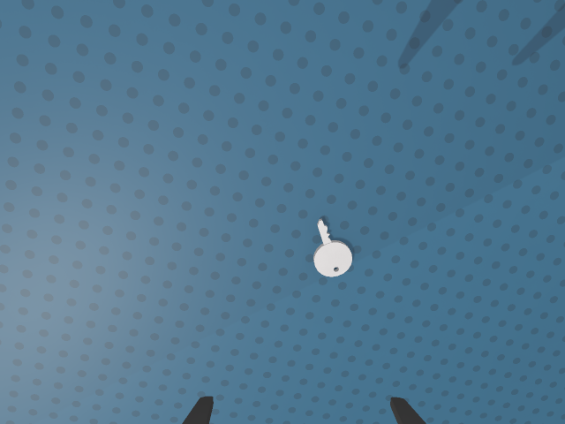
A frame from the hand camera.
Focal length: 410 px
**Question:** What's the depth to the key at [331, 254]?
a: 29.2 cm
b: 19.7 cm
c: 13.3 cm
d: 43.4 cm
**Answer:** a

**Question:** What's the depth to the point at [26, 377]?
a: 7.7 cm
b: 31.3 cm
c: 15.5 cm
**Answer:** b

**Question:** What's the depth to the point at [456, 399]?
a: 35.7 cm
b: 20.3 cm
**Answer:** a

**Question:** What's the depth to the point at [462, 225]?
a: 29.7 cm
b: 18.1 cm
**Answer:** a

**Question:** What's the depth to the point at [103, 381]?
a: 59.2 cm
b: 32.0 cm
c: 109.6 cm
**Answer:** b

